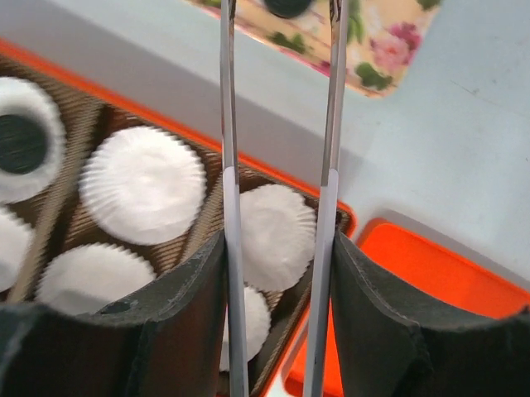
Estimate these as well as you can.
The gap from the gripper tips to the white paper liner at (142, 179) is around 0.19m.
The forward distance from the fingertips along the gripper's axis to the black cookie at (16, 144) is 0.12m.
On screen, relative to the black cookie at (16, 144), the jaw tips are lower.
